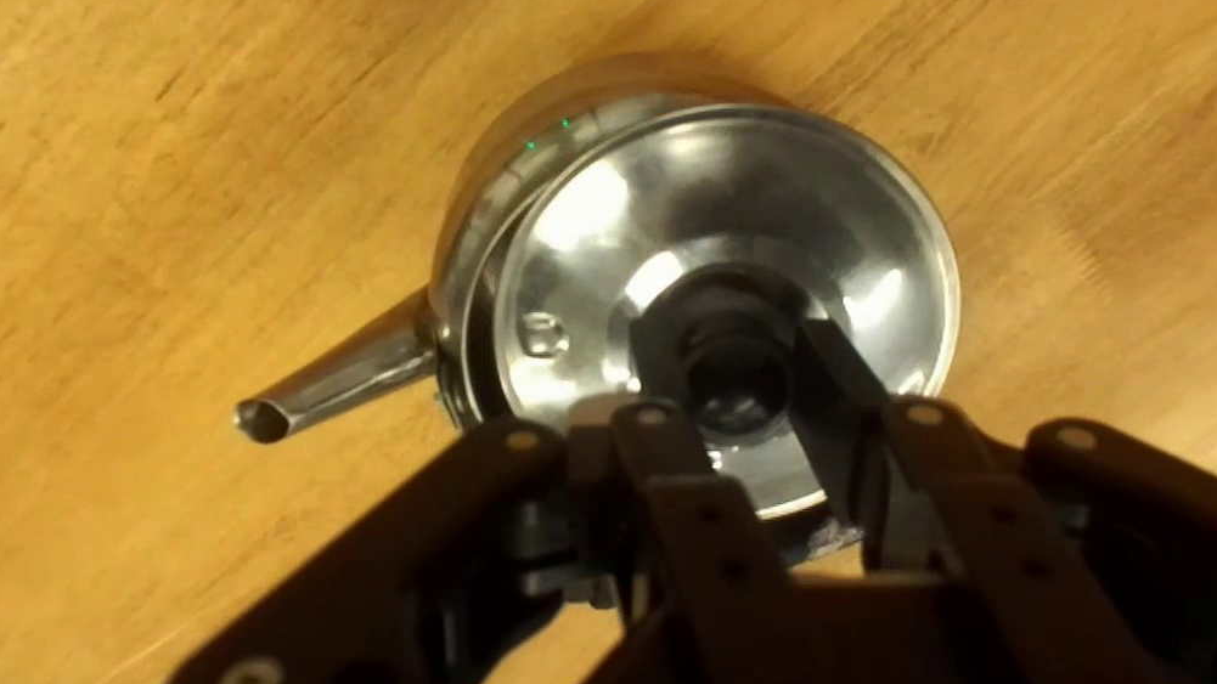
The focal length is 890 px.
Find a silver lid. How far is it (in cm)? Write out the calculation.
Location: (738, 182)
Opposite edges: (501, 278), (947, 238)
Size in pixels = √((947 − 501)² + (278 − 238)²) = 448 px
Physical size ≈ 8.8 cm
Distance from the camera = focal length × physical size / size in pixels = 890 × 8.8 / 448 = 17.5 cm
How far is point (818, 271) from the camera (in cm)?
17.5
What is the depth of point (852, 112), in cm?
25.5
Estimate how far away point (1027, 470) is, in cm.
12.1
